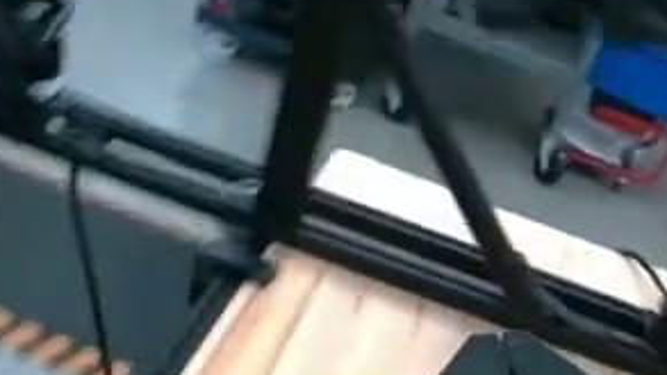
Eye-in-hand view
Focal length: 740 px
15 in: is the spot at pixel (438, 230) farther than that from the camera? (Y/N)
Y
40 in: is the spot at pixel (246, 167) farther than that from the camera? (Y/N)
N
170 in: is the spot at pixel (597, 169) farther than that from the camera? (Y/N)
N
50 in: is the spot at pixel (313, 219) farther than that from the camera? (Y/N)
N
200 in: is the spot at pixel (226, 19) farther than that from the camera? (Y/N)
N
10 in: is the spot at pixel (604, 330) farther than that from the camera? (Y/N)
Y
